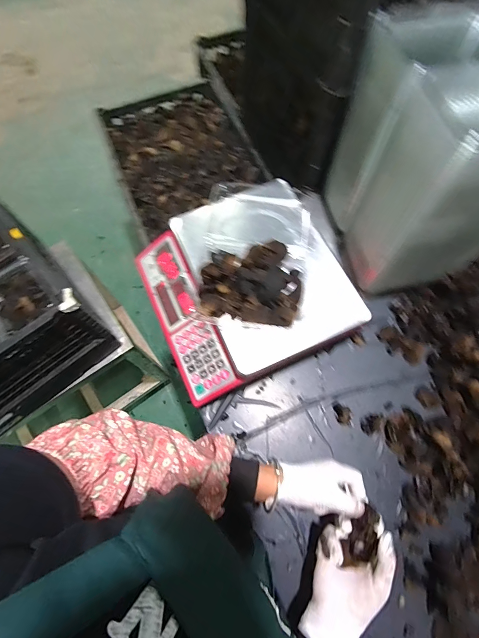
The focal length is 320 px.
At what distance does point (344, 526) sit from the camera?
38.9 centimetres

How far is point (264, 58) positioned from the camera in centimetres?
67.6

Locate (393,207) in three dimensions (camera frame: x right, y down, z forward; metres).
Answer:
(0.217, -0.158, 0.446)

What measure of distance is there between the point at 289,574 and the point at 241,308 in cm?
38.8

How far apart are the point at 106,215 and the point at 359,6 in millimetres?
1444

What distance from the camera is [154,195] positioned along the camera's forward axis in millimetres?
810

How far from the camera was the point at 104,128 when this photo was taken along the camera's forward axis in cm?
84.6

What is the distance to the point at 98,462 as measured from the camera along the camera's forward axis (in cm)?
30.4

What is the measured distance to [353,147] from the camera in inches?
20.95

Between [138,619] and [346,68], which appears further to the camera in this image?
[346,68]

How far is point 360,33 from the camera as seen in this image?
1.396 feet

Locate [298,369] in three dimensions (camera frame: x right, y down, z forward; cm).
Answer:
(10.4, 8.9, 56.0)

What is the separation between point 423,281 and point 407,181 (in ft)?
0.759

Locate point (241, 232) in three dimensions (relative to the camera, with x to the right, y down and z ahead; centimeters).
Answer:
(0.4, -14.4, 52.8)

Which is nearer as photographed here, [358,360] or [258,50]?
[358,360]

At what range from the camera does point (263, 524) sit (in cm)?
47.8

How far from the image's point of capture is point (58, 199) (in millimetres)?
1630

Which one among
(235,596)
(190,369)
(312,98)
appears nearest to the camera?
(235,596)

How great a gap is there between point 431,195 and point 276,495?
0.395m

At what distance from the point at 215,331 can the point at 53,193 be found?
1.615 m

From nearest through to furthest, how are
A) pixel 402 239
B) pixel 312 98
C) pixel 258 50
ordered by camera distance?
1. pixel 402 239
2. pixel 312 98
3. pixel 258 50

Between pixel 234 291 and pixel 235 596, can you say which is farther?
pixel 234 291

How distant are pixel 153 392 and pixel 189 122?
0.978 metres
